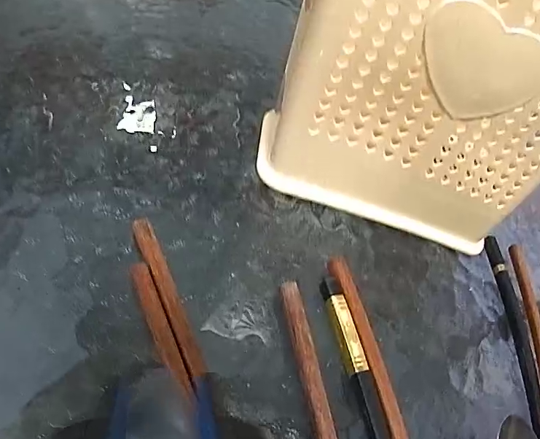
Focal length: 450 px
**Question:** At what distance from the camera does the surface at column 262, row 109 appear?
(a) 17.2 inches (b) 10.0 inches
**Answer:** b

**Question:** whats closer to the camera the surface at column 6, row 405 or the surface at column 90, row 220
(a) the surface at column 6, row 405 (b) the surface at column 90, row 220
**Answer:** a

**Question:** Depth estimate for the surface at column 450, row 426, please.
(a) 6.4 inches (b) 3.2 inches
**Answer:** a

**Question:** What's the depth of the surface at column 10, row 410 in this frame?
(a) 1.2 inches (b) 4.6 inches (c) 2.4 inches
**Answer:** b

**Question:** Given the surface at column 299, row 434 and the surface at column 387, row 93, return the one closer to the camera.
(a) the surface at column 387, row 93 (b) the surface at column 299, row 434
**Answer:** b

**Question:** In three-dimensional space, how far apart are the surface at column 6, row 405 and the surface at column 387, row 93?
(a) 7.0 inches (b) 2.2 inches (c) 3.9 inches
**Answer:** a

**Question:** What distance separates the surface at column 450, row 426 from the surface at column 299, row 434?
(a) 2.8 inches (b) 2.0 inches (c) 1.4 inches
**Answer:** a

